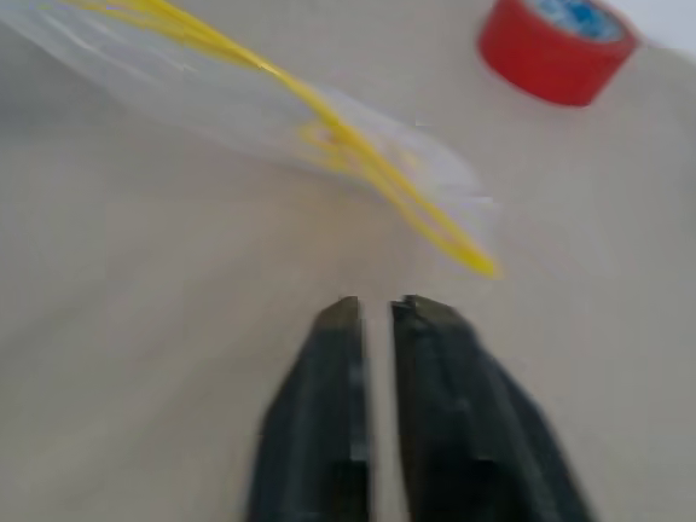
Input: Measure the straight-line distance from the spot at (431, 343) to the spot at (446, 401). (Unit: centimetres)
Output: The distance is about 1 cm.
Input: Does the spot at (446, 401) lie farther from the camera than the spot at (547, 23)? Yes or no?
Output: No
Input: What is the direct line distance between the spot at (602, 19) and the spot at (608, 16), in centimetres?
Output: Roughly 2 cm in a straight line.
